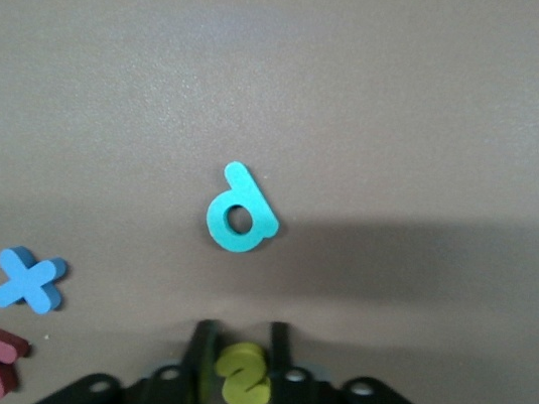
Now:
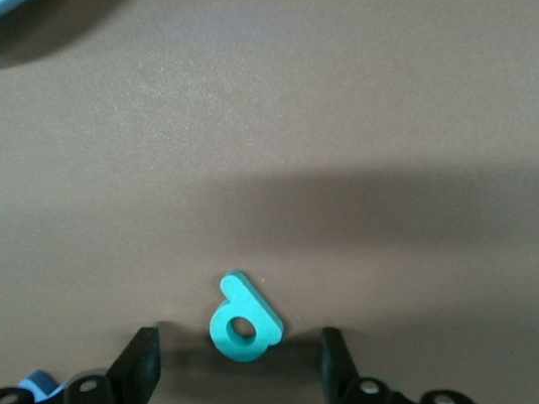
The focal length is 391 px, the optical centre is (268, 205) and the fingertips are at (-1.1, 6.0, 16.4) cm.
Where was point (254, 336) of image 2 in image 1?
[250, 229]
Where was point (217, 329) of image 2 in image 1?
[215, 215]
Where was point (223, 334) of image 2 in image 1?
[220, 223]
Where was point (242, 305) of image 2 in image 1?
[243, 193]
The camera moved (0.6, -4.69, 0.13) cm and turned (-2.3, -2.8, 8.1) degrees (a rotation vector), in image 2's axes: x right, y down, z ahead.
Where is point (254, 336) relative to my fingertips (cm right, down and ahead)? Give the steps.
In image 1: (250, 229)
Lens distortion: small
Corrected for the turn = (250, 229) rotated by (2.3, 2.8, -8.1) degrees = (272, 214)
Shift in y = 214 − 336 = -122 px
Pixels from centre = 214 − 205 = 9 px
Depth = (focal length × move down − pixels from centre × move ahead) ÷ shift = (391 × (-4.69) − 9 × 0.13) ÷ (-122) = (-1833.79 − 1.17) ÷ (-122) = -1834.96 ÷ (-122) = 15.0 cm
Right of the camera = (x − centre x) × depth ÷ focal length = (254 − 268) × 15.0 ÷ 391 = -0.5 cm
Down from the camera = (y − centre y) × depth ÷ focal length = (336 − 205) × 15.0 ÷ 391 = 5.0 cm
Offset = (right, down, depth) − fingertips = (-0.5, 5.0, 15.0) − (-1.1, 6.0, 16.4) = (0.6, -1.0, -1.4) cm
Is that point where the fingertips would close? maybe
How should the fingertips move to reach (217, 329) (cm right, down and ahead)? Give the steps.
In image 1: (215, 215)
Lens distortion: small
Corrected for the turn = (215, 215) rotated by (2.3, 2.8, -8.1) degrees = (235, 205)
Shift in y = 205 − 329 = -124 px
Pixels from centre = 205 − 205 = 0 px
Depth = (focal length × move down − pixels from centre × move ahead) ÷ shift = (391 × (-4.69) − 0 × 0.13) ÷ (-124) = (-1833.79 − 0) ÷ (-124) = -1833.79 ÷ (-124) = 14.8 cm
Right of the camera = (x − centre x) × depth ÷ focal length = (217 − 268) × 14.8 ÷ 391 = -1.9 cm
Down from the camera = (y − centre y) × depth ÷ focal length = (329 − 205) × 14.8 ÷ 391 = 4.7 cm
Offset = (right, down, depth) − fingertips = (-1.9, 4.7, 14.8) − (-1.1, 6.0, 16.4) = (-0.8, -1.3, -1.6) cm
Is that point where the fingertips would close? maybe
